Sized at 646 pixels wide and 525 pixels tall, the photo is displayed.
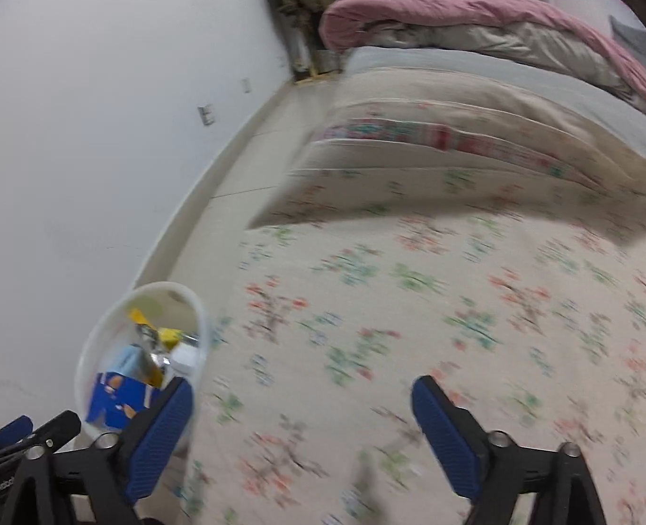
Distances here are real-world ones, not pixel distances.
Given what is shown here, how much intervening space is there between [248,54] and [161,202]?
4.004ft

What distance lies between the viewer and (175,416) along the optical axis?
0.257ft

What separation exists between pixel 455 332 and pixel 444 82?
0.748 feet

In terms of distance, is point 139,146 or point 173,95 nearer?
point 139,146

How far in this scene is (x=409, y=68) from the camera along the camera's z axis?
0.791 feet

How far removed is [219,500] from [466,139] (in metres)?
0.337

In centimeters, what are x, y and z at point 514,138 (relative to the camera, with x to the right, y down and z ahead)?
(18.4, -12.5, 21.9)

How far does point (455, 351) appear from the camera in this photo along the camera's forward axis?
0.569 feet

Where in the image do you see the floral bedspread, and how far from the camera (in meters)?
(443, 322), 0.190 meters

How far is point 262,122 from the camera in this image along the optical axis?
1.535 m

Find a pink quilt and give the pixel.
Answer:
(466, 19)

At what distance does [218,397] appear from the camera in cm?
17.6

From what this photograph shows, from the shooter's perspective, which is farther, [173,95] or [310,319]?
[173,95]

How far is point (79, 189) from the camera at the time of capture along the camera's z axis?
48.1cm

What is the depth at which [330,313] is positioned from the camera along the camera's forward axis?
210 millimetres

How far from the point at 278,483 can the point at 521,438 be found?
5.97 inches

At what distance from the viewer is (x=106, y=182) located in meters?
0.565

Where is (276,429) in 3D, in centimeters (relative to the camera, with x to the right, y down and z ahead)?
(-2.8, 10.2, 15.7)

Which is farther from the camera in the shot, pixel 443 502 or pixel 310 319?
pixel 310 319
